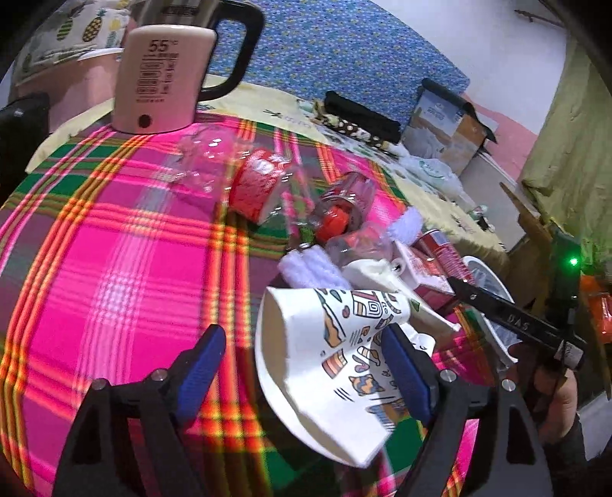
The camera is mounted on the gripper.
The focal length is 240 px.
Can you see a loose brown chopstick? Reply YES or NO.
NO

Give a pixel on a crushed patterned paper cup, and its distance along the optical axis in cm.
(333, 367), 10 centimetres

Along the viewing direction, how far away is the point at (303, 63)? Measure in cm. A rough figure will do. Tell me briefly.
The point at (303, 63) sits about 96 centimetres away.

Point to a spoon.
I don't see a spoon.

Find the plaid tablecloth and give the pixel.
(115, 268)

